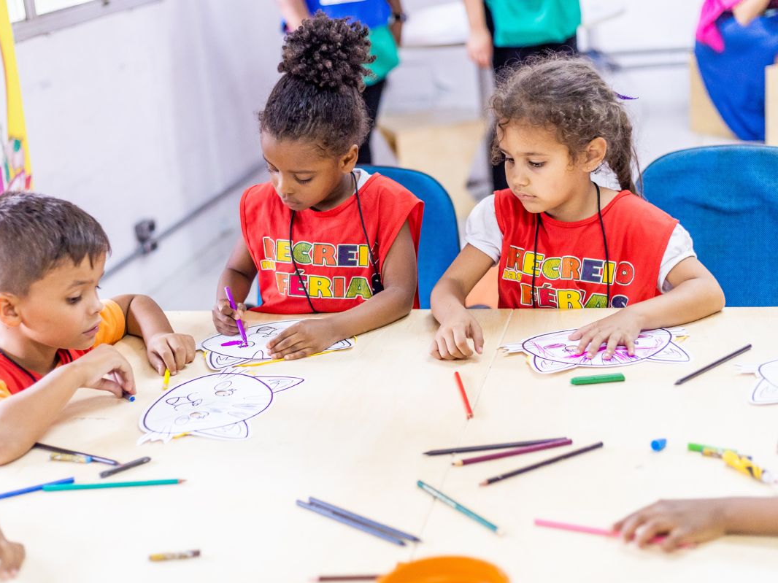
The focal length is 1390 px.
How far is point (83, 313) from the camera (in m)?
1.857
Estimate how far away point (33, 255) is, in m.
1.820
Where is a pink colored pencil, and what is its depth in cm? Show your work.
Position in the image: (587, 530)
Edge pixels: (534, 522), (685, 545)
Size in pixels = √((685 − 534)² + (545 − 522)²) = 153 px
True size ≈ 16.0 cm
Distance = focal length × true size / size in pixels = 1390 × 16.0 / 153 = 145.4 cm
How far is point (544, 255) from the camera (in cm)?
219.0
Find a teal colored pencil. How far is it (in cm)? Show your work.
Position in the image: (114, 484)
Edge pixels: (42, 487), (184, 481)
Size in pixels = √((184 − 42)² + (487 − 481)²) = 142 px
True size ≈ 16.4 cm
Distance = focal length × true size / size in pixels = 1390 × 16.4 / 142 = 160.5 cm
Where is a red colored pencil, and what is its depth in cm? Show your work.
Position in the image: (512, 452)
Edge pixels: (453, 464), (571, 441)
Size in pixels = √((571 − 453)² + (464 − 441)²) = 120 px
True size ≈ 13.8 cm
Distance = focal length × true size / size in pixels = 1390 × 13.8 / 120 = 159.8 cm
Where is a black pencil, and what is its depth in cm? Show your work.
Position in the image: (490, 447)
Edge pixels: (422, 452), (564, 438)
Size in pixels = √((564 − 422)² + (452 − 438)²) = 143 px
True size ≈ 16.5 cm
Distance = focal length × true size / size in pixels = 1390 × 16.5 / 143 = 160.4 cm
